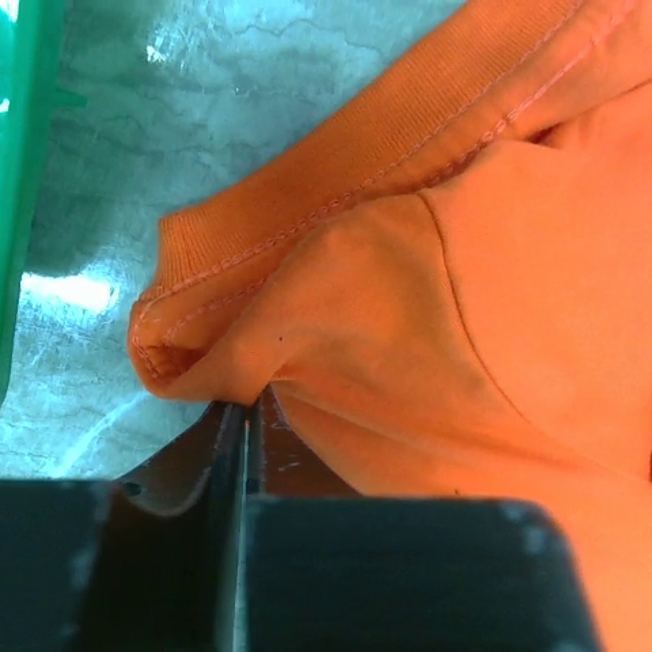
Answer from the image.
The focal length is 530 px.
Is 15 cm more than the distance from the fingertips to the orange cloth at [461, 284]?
yes
